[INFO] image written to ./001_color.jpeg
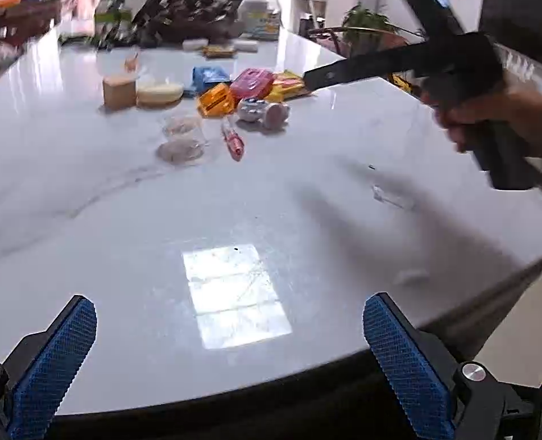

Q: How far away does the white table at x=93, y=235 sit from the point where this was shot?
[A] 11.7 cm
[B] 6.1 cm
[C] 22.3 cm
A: C
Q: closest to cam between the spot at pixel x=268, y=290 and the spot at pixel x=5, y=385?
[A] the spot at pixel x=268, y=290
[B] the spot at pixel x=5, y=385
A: B
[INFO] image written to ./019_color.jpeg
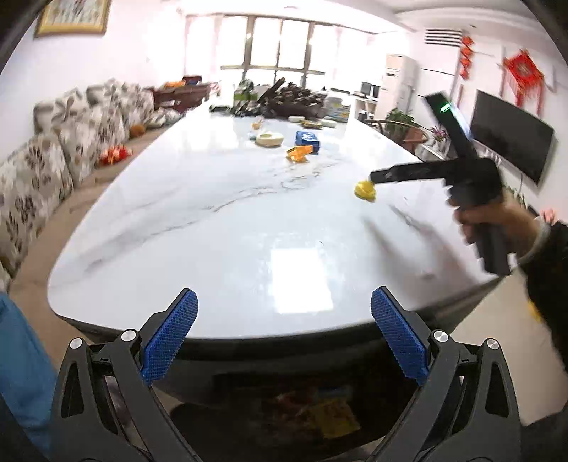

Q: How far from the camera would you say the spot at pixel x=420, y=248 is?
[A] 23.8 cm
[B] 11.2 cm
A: A
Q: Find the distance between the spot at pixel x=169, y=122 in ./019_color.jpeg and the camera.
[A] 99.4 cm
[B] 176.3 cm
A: B
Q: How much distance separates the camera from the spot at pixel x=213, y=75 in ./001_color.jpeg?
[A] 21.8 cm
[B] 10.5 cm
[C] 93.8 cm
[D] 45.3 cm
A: D
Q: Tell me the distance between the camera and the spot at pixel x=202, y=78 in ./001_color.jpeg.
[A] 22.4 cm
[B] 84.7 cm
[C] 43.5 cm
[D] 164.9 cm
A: C
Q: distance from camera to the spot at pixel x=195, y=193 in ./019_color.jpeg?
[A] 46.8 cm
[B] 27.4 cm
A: B
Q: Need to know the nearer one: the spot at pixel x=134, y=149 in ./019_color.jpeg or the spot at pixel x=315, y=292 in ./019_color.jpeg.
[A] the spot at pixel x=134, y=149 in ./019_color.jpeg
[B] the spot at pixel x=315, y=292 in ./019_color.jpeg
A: B
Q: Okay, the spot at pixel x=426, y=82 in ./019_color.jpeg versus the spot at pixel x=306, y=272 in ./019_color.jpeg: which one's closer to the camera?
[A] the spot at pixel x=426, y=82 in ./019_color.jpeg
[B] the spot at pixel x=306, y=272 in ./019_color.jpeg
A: B
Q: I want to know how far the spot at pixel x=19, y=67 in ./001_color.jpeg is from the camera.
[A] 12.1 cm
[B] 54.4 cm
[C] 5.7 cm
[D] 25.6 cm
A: B
